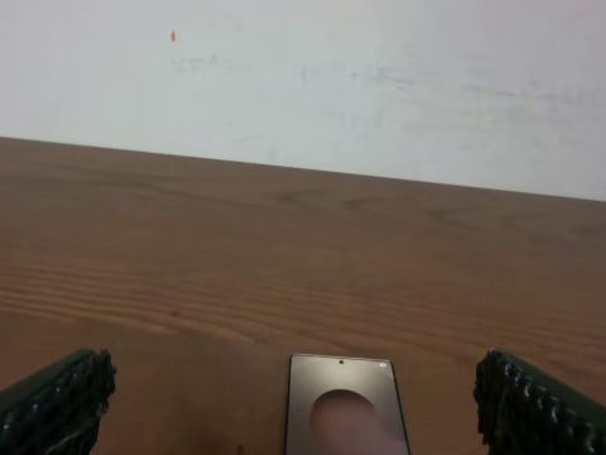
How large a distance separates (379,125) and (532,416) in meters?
0.537

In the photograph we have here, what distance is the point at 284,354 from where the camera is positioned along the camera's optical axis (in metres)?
0.312

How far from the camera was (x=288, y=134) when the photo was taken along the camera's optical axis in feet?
1.940

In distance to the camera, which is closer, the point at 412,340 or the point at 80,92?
the point at 412,340

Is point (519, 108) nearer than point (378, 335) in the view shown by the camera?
No

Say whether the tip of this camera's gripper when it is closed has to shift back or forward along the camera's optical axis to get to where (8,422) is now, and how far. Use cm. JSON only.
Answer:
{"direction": "back", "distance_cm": 2.9}

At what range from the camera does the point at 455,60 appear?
536mm

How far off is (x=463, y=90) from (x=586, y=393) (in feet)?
1.300

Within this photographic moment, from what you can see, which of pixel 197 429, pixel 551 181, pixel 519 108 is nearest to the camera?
pixel 197 429

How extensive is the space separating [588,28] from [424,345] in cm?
46.9

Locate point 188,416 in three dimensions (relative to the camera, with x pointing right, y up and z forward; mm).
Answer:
(-73, -121, 260)

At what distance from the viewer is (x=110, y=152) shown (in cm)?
59.8

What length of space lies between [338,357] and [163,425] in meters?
0.128

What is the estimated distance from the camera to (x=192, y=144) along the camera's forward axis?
0.602 m

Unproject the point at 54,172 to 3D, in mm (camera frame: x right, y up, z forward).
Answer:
(-323, 71, 525)

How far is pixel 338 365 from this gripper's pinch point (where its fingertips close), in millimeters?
213

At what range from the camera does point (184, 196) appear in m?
0.508

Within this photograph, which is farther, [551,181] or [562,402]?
[551,181]

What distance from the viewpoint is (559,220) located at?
557mm

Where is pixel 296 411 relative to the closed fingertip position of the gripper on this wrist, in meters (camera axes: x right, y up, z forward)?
(-0.002, -0.087, 0.174)

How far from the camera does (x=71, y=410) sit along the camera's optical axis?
0.277ft

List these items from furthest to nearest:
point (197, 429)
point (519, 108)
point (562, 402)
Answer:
1. point (519, 108)
2. point (197, 429)
3. point (562, 402)

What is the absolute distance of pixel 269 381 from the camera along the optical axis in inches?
11.43

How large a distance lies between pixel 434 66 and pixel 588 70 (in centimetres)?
20.3

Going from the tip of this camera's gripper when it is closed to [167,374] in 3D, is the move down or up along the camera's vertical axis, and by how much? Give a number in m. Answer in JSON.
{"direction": "down", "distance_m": 0.069}

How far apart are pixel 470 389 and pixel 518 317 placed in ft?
0.367

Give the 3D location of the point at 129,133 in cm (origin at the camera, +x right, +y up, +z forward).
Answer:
(-25.5, 13.8, 59.5)
